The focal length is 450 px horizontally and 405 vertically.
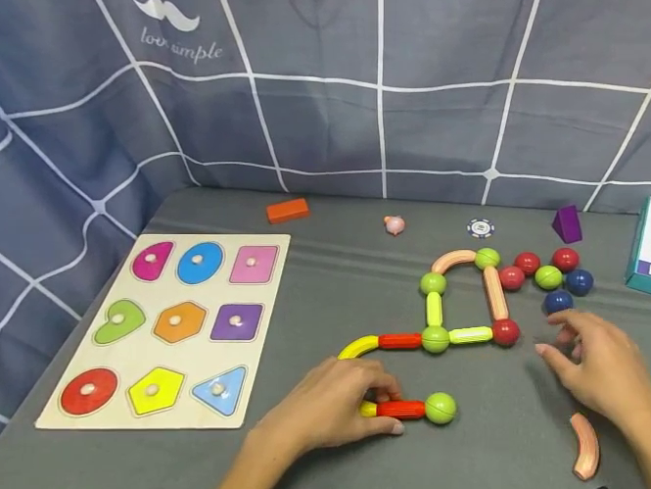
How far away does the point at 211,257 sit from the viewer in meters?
0.682

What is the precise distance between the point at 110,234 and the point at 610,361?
66.4 centimetres

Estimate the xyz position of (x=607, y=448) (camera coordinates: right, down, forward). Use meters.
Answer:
(0.288, 0.235, 0.420)

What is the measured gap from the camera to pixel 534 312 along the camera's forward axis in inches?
21.22

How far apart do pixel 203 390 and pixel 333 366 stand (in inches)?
6.79

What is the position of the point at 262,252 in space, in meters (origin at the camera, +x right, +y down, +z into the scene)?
(-0.085, 0.013, 0.676)

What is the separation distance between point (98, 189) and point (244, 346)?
326mm

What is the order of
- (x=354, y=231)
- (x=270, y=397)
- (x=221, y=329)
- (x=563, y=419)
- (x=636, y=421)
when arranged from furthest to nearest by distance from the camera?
1. (x=354, y=231)
2. (x=221, y=329)
3. (x=270, y=397)
4. (x=563, y=419)
5. (x=636, y=421)

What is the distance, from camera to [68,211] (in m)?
0.656

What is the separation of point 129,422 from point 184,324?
0.130m

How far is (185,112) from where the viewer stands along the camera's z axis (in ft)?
2.132

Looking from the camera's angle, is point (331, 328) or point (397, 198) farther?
point (397, 198)

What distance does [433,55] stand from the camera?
0.474 metres

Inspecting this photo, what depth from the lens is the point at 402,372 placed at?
52.5 cm

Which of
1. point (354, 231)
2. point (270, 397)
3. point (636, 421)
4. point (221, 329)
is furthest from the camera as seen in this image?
point (354, 231)

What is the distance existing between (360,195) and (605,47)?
0.408 m

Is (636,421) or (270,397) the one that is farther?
(270,397)

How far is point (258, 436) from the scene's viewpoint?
0.413 metres

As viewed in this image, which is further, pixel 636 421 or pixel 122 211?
pixel 122 211

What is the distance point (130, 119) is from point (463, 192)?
48.1cm

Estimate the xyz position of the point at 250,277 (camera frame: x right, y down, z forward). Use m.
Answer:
(-0.098, 0.050, 0.653)

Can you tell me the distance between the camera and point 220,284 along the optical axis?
654mm

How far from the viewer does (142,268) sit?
695mm
